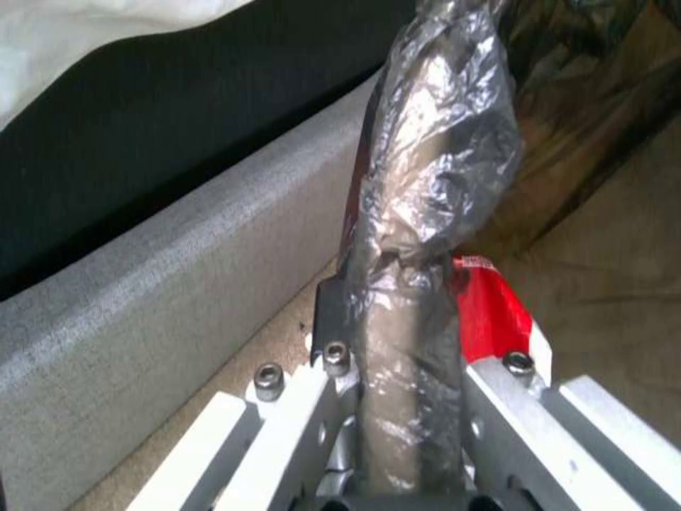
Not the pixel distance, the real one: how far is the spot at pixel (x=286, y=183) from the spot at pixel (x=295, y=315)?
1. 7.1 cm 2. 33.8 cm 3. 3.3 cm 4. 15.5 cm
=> 4
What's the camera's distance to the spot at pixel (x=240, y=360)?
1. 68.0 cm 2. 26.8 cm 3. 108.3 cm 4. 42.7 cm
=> 4
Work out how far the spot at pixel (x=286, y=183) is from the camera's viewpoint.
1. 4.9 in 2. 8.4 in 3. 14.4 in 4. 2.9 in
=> 3
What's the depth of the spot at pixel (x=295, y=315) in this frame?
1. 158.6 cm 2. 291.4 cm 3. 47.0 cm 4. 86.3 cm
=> 3
